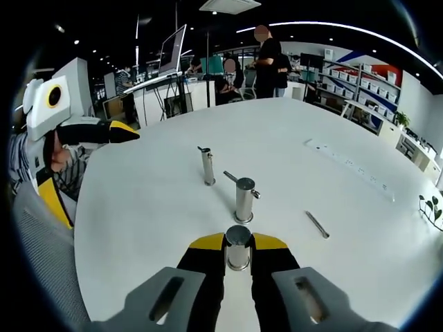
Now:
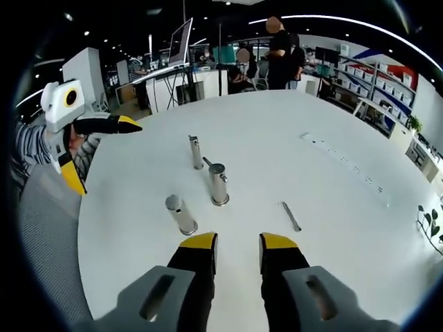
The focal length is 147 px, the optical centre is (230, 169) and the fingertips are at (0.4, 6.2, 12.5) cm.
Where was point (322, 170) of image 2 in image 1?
[333, 175]
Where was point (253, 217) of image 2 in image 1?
[281, 229]
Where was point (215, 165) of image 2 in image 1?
[243, 180]
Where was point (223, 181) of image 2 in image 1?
[254, 197]
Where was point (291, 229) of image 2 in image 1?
[318, 236]
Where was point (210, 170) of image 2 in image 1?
[238, 186]
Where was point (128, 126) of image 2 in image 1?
[122, 134]
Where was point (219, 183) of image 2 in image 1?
[247, 200]
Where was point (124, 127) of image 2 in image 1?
[117, 135]
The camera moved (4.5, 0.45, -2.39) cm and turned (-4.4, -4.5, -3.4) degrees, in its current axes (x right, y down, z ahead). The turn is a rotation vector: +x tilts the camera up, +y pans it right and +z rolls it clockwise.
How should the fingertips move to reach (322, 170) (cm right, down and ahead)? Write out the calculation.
In image 1: (333, 175)
Lens distortion: too large to triangulate
Depth by eye ≈ 26.1 cm
Right of the camera ≈ 19.1 cm
Down from the camera ≈ 0.2 cm
Offset = (right, down, depth) - fingertips = (19.1, 0.2, 26.1) - (0.4, 6.2, 12.5) = (18.7, -6.0, 13.6) cm
Between the fingers? no
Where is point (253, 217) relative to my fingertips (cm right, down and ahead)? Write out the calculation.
In image 1: (281, 229)
Lens distortion: too large to triangulate
Depth by eye ≈ 19.5 cm
Right of the camera ≈ 3.2 cm
Down from the camera ≈ 6.7 cm
Offset = (right, down, depth) - fingertips = (3.2, 6.7, 19.5) - (0.4, 6.2, 12.5) = (2.8, 0.5, 7.0) cm
Between the fingers? no
